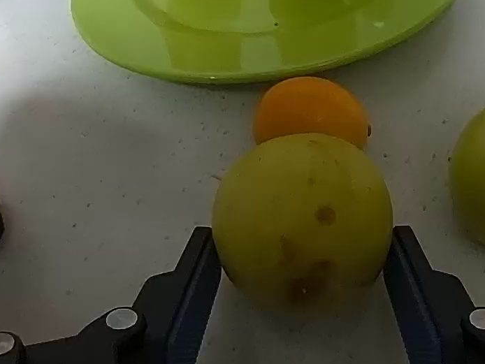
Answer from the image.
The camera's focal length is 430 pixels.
For the green plate at [128, 18] to be centred across the width of the image, it must move to the right.
Toward the green plate at [128, 18], the yellow-green fruit at [303, 217] needs a camera-frame move of 8.7 cm left, 7.3 cm up and 10.6 cm forward.
